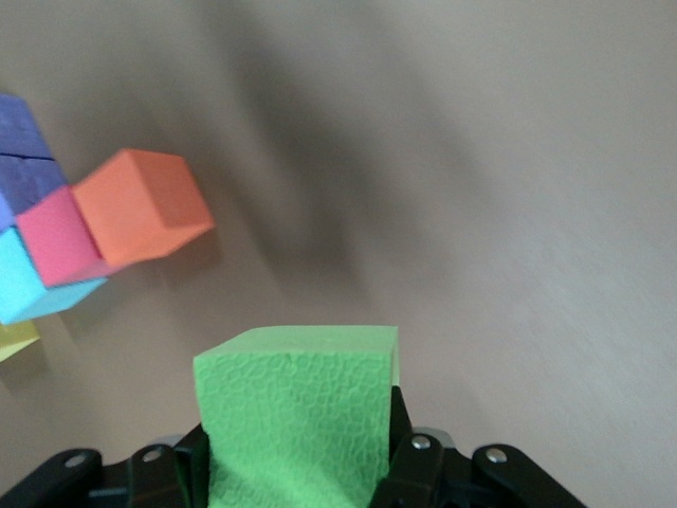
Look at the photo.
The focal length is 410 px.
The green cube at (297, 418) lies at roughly 116 mm from the camera.
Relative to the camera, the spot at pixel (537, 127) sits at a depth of 256 mm.
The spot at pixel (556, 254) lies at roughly 262 mm from the camera.
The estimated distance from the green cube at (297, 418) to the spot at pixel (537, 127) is 233 mm.
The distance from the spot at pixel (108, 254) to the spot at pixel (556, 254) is 307 mm.
